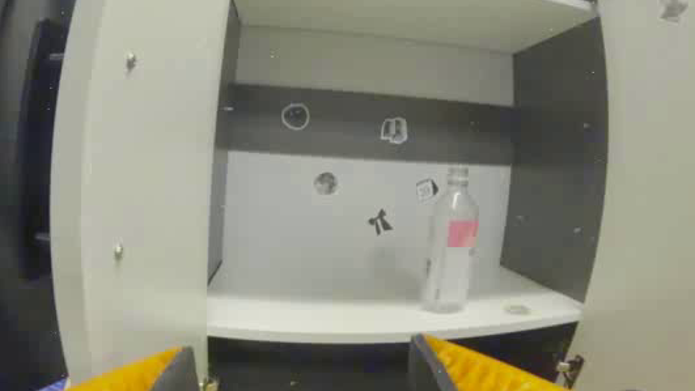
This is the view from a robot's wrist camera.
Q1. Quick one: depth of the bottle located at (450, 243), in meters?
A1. Approx. 0.494m

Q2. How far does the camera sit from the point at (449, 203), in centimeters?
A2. Approx. 49.8cm

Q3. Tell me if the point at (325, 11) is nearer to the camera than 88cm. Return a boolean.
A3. True

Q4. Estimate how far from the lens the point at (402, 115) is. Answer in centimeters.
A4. Approx. 69.4cm

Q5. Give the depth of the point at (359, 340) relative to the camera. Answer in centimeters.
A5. Approx. 44.0cm

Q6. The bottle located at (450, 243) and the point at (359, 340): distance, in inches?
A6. Approx. 6.6in

